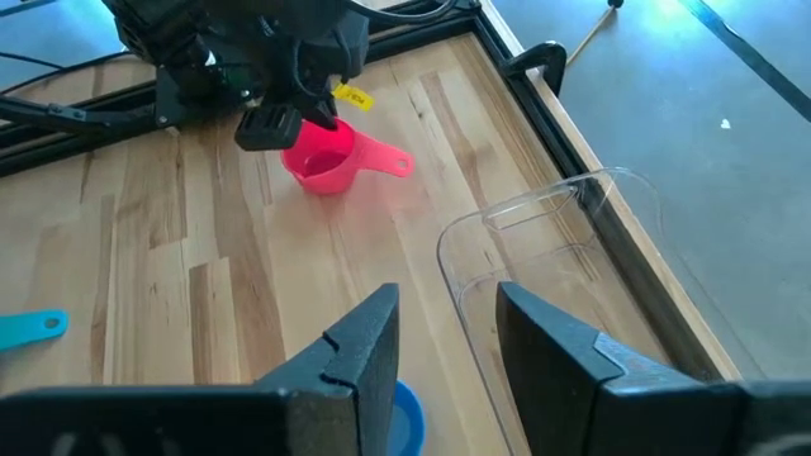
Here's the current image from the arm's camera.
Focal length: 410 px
The red cup @ [327, 156]: left or right of the hand?
Answer:
Left.
Find the depth of the red cup @ [327, 156]. Report lengths in cm. No need to be exact.
Answer:
About 46 centimetres.
